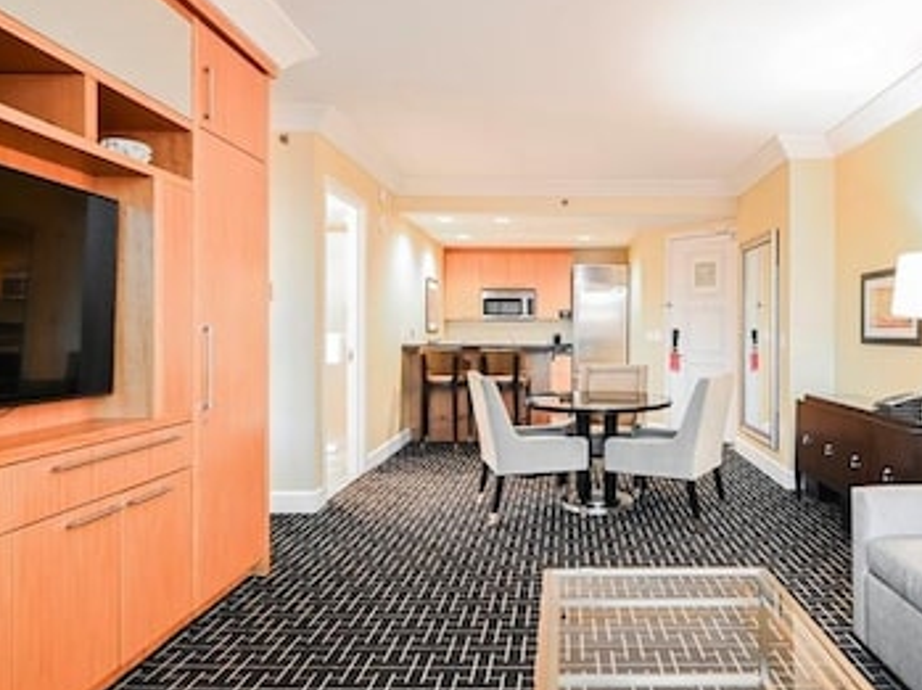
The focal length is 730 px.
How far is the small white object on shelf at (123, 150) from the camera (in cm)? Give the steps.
Endpoints: (100, 139), (153, 157)
Real span ≈ 18.4 cm
Span in pixels = sqrt((153 - 100)^2 + (157 - 139)^2) = 56 px
Depth = focal length * real span / span in pixels = 730 * 18.4 / 56 = 239.9 cm
